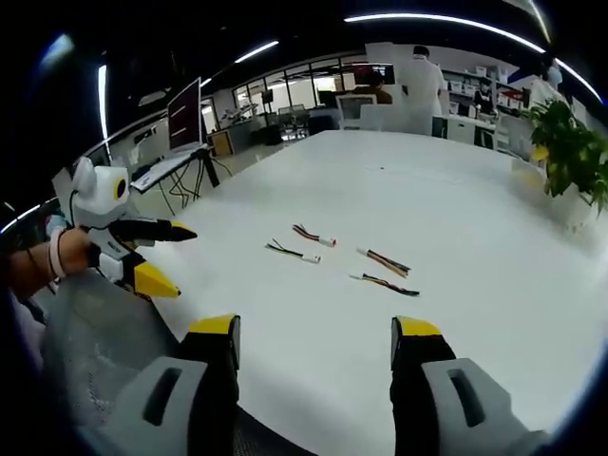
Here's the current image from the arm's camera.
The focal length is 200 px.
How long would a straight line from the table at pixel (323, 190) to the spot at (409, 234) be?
0.233 m

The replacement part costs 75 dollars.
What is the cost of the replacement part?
75 dollars

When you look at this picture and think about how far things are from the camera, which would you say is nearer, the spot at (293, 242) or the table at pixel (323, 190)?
the spot at (293, 242)

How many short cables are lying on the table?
There are four short cables on the table.

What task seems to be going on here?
Grippers seem to be getting ready to pick up or sort the small items lying on the work surface.

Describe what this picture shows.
A wide-angle view of an office or lab shows a big white table with short wire cables on it, black and yellow gripper fingers in front, a hand-held gripper at the left and a leafy plant at the right.

